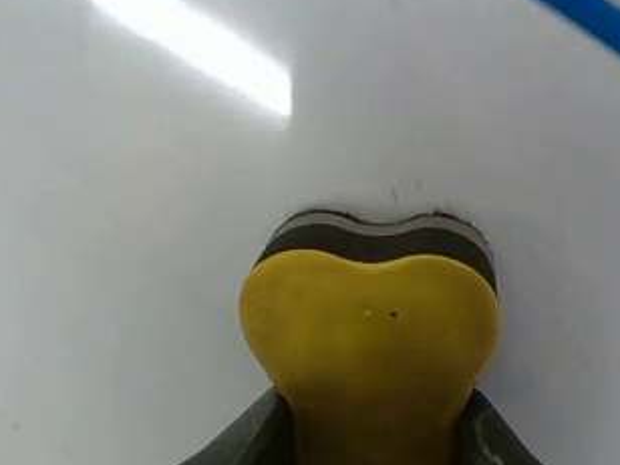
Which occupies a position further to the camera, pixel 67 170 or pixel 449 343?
pixel 67 170

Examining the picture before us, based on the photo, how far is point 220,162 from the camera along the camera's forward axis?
139 millimetres

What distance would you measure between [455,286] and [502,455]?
0.026 meters

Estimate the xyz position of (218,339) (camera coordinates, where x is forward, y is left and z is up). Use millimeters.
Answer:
(149, 17, -20)

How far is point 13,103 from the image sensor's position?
13.6cm

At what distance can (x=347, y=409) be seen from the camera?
0.127m

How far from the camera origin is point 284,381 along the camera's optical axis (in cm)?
12.6

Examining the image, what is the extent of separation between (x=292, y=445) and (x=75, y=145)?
62 mm

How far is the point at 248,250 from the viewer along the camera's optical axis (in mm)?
144

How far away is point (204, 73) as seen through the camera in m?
0.136

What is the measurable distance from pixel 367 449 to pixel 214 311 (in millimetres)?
39

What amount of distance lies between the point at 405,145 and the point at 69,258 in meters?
0.063

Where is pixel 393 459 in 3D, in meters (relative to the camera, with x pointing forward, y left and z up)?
(0.130, -0.014, -0.039)

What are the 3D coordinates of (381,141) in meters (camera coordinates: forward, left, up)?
(0.136, -0.012, 0.015)

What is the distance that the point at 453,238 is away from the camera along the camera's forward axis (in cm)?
12.4

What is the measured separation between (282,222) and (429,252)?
3.3 cm

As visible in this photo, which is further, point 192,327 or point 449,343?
point 192,327

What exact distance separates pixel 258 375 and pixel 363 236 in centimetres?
4.1

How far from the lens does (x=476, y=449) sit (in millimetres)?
110

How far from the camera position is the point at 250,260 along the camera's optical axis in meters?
0.145
